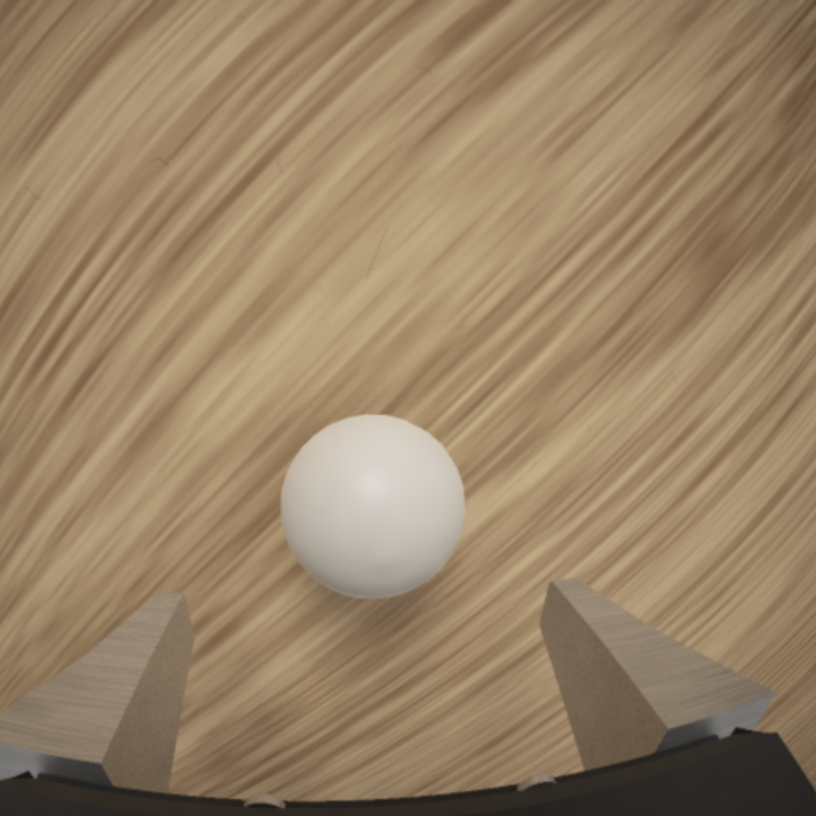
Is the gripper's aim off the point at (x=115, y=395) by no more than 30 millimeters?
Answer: no
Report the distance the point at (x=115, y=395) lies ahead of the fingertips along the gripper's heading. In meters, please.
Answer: 0.028 meters
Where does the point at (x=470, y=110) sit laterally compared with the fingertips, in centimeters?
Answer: 2.3 centimeters to the right
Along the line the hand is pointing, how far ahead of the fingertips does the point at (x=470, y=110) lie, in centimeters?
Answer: 3.2 centimeters
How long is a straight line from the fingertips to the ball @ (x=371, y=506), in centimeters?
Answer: 3.3 centimeters
